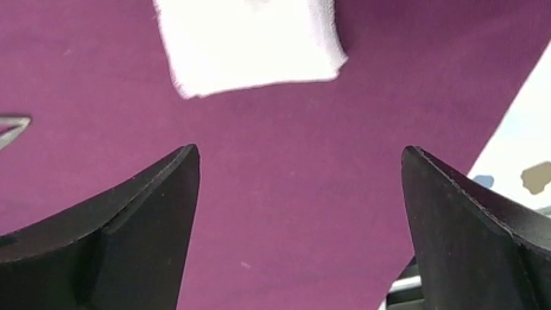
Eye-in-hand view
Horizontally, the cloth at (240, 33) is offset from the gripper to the left.
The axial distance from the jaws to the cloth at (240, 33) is 1.7 inches.
